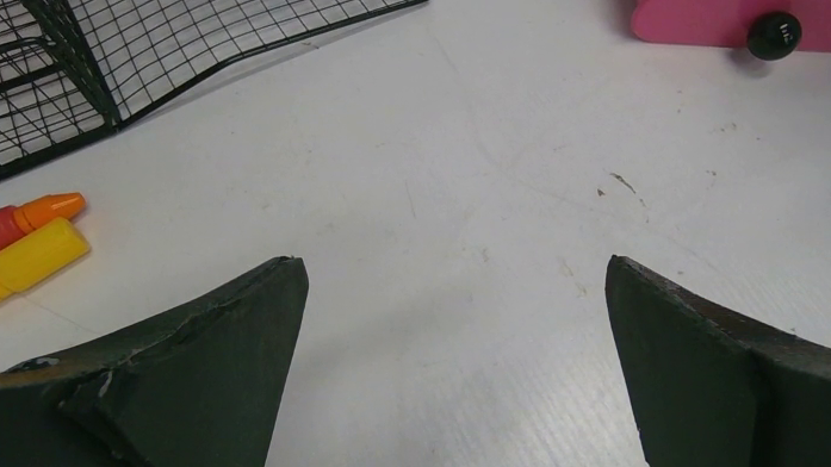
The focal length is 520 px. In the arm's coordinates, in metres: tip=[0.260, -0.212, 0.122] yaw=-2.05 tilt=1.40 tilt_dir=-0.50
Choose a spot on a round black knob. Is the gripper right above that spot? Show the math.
Round black knob: at (776, 30)
Spot straight below the gripper: (438, 359)
Offset right in the image ~ 0.207 m
Offset up in the image ~ 0.196 m
Image right, in the arm's axes = (cos(yaw), sin(yaw)) = (cos(-2.05), sin(-2.05)) = (-0.461, -0.887)
Image up, in the arm's axes = (-sin(yaw), cos(yaw)) = (0.887, -0.461)
Move = offset right * image right + offset up * image up = 0.207 * (-0.461, -0.887) + 0.196 * (0.887, -0.461) = (0.078, -0.274) m
New position = tip + move = (0.260, -0.212) + (0.078, -0.274) = (0.338, -0.486) m
Distance to move = sqrt(0.078**2 + (-0.274)**2) = 0.285 m
Lined up (within 0.02 m)? 0.285 >= 0.02, so no
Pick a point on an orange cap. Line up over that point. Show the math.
Orange cap: at (53, 206)
Spot straight below the gripper: (438, 359)
Offset right in the image ~ -0.194 m
Offset up in the image ~ 0.068 m
Image right, in the arm's axes = (cos(yaw), sin(yaw)) = (cos(-2.05), sin(-2.05)) = (-0.461, -0.887)
Image up, in the arm's axes = (-sin(yaw), cos(yaw)) = (0.887, -0.461)
Move = offset right * image right + offset up * image up = -0.194 * (-0.461, -0.887) + 0.068 * (0.887, -0.461) = (0.150, 0.141) m
New position = tip + move = (0.260, -0.212) + (0.150, 0.141) = (0.410, -0.071) m
Distance to move = sqrt(0.150**2 + 0.141**2) = 0.206 m
Lined up before moving (within 0.02 m)? 0.206 >= 0.02, so no
